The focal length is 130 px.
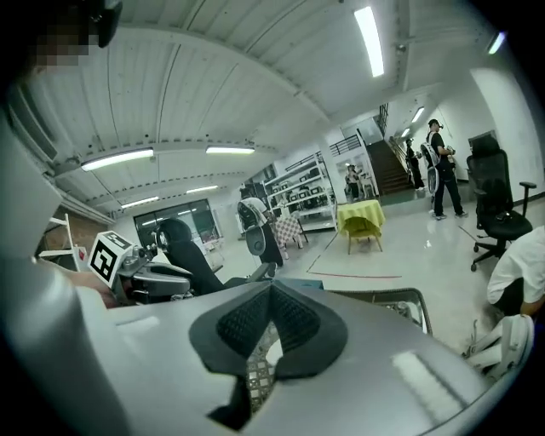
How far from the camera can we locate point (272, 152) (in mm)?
3824

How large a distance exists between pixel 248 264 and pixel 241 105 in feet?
10.834

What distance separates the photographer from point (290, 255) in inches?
102.27

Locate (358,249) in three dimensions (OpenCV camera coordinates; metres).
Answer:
(1.383, 0.516, 1.809)

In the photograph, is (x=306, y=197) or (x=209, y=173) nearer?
(x=306, y=197)

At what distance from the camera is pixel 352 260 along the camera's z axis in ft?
5.351

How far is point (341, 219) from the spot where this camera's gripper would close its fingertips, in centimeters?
186.7

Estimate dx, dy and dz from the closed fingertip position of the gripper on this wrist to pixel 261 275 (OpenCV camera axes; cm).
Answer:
(-6.9, 33.8, 71.7)

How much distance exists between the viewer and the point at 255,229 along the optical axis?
1.958 m

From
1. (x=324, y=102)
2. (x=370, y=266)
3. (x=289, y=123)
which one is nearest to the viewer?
(x=370, y=266)

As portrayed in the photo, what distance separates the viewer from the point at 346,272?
1.441m

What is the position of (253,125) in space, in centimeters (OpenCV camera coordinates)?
(-43.1, -202.3, 243.4)

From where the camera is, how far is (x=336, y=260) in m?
1.816

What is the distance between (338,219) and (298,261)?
3.348ft

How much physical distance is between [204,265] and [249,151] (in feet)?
9.663

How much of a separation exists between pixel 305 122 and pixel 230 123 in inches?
74.88

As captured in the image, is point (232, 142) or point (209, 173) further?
point (209, 173)

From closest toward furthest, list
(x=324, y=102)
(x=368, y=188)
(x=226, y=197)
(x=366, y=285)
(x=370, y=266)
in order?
1. (x=366, y=285)
2. (x=370, y=266)
3. (x=324, y=102)
4. (x=368, y=188)
5. (x=226, y=197)

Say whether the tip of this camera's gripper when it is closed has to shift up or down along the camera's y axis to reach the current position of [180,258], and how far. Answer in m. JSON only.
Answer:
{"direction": "down", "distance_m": 0.162}

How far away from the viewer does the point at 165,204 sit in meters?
4.262

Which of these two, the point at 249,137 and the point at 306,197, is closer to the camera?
the point at 249,137

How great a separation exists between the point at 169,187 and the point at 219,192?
7.532ft

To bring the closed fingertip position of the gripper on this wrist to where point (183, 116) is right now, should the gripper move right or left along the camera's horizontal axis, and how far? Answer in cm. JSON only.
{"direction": "left", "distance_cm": 141.9}

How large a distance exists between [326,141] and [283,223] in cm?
254.9

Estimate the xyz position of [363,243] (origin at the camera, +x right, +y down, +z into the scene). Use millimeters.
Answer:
(1560, 452, 1931)

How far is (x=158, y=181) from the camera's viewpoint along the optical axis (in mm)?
3001

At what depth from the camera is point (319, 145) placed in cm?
313.2
